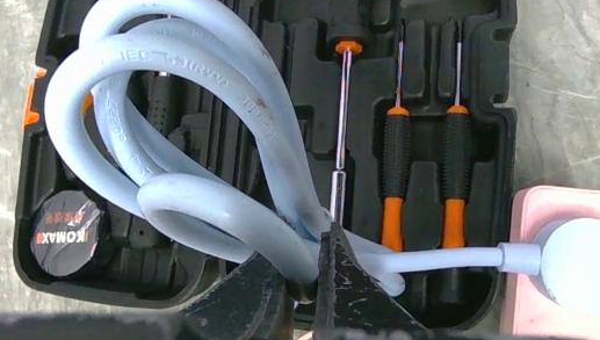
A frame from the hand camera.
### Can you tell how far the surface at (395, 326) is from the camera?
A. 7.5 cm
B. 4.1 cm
A

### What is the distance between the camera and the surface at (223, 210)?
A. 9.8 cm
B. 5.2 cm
A

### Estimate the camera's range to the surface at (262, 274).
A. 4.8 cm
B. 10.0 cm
B

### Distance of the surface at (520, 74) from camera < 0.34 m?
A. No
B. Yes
B

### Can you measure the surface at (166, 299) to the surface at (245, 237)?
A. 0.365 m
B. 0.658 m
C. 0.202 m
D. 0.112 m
C

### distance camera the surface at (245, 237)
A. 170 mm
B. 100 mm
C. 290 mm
B

